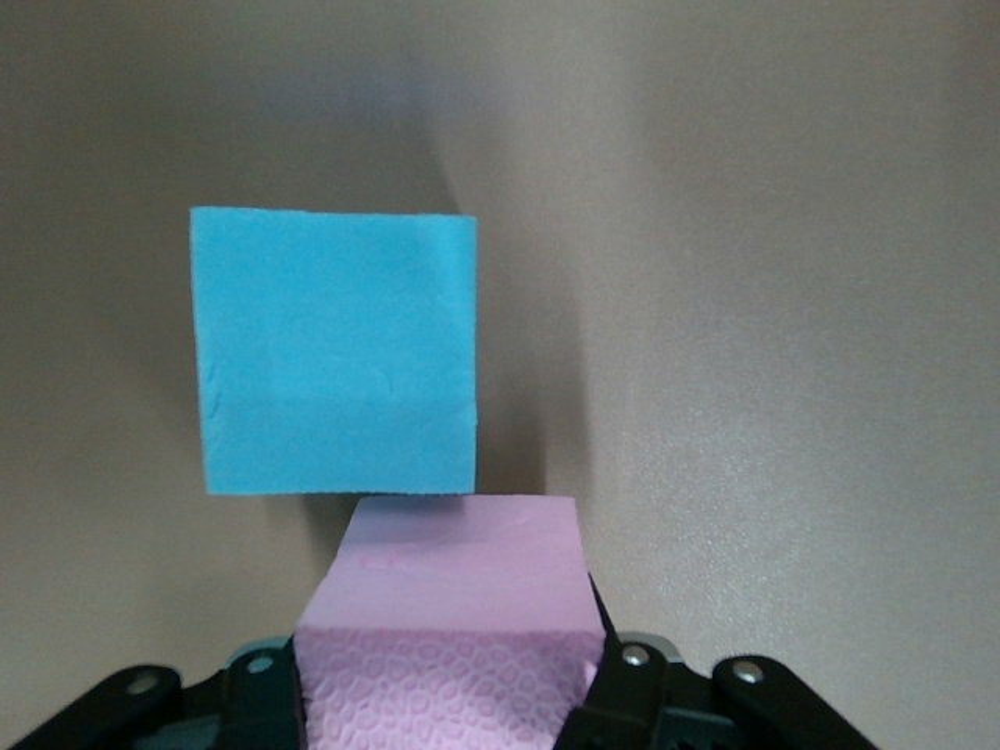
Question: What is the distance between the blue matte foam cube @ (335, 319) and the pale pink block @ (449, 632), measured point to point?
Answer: roughly 6.5 centimetres

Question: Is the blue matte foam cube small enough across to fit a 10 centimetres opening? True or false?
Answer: true

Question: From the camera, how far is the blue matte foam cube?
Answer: roughly 12.4 centimetres

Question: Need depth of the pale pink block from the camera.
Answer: roughly 11.1 centimetres

